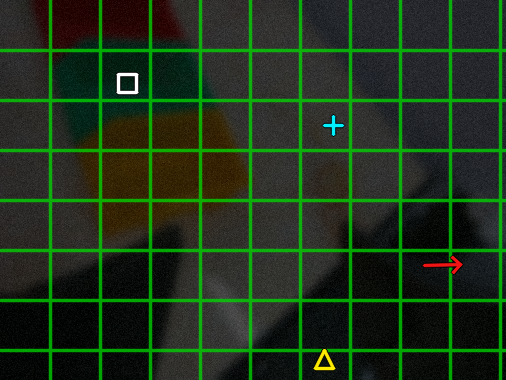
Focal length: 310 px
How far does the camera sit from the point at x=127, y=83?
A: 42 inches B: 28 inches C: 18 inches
C
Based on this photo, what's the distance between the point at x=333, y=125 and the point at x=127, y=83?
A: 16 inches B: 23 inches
A
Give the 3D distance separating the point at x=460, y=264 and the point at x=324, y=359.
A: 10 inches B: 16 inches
B
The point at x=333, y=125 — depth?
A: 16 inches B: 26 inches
B
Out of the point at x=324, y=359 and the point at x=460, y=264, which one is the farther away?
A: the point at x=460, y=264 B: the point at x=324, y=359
A
